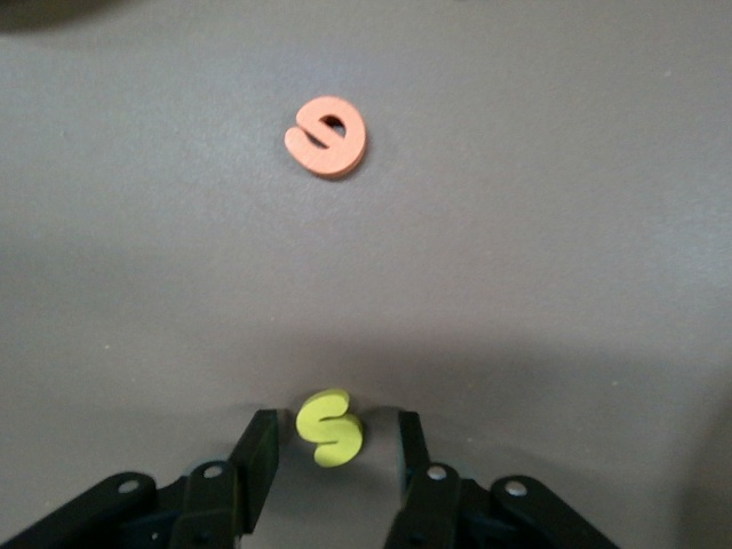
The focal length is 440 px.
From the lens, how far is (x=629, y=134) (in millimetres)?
155

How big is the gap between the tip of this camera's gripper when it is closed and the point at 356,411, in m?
0.013

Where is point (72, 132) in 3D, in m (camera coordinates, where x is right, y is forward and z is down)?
(-0.108, 0.160, -0.053)

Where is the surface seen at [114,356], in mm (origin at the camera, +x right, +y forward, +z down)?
(-94, 162, 29)

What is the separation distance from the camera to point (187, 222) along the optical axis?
0.525 feet

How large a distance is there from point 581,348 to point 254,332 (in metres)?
0.118

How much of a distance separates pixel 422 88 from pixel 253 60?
0.202 ft

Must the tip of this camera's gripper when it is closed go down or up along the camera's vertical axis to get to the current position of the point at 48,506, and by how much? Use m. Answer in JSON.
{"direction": "down", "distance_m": 0.026}

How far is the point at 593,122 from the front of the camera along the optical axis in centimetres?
15.6

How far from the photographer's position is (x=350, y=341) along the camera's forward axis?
16.0 cm

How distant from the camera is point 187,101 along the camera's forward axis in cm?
15.9

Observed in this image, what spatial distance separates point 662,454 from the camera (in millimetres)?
158

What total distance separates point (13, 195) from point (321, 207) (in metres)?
0.114

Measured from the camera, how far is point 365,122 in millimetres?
158

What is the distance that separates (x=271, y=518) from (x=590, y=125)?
0.183m

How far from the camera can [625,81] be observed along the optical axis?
0.508 ft

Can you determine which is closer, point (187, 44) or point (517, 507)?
point (517, 507)

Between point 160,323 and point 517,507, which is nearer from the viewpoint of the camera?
point 517,507

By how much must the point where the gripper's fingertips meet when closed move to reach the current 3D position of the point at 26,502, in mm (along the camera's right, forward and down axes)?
(-117, 1, 25)

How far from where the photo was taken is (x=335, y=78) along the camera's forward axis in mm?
157

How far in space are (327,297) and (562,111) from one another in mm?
106

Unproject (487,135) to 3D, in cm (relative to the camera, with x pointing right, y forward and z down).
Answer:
(4.2, 15.7, -5.0)

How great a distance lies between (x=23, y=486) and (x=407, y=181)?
0.597 ft

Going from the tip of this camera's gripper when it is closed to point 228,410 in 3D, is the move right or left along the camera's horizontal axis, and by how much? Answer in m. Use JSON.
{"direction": "left", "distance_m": 0.041}
